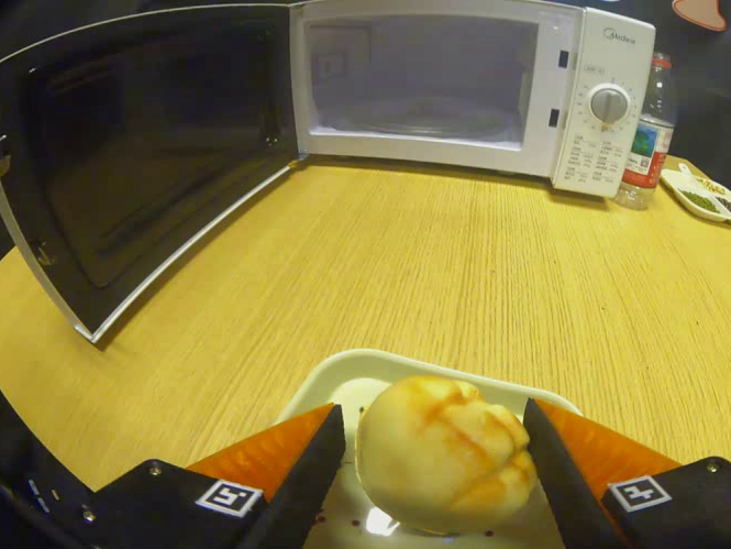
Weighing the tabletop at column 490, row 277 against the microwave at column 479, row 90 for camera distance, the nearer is the tabletop.
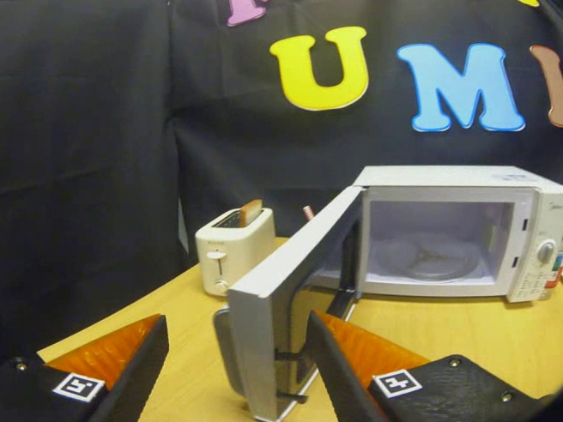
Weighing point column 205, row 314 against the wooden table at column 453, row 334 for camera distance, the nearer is the wooden table at column 453, row 334.
